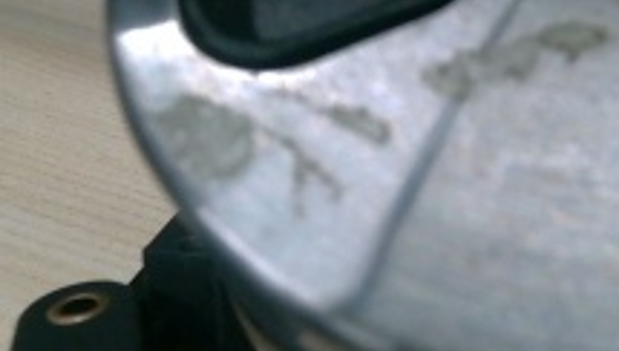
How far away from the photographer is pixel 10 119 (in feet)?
0.72

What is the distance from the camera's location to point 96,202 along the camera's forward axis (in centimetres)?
19.9

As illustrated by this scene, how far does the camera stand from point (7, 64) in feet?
0.76

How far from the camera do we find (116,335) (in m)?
0.08

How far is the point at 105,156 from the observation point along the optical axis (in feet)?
0.68

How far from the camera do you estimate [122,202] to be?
198 millimetres

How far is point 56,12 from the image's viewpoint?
0.24 meters

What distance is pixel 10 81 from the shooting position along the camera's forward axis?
226 millimetres

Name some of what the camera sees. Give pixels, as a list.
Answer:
- shiny metal shaker lid (580, 87)
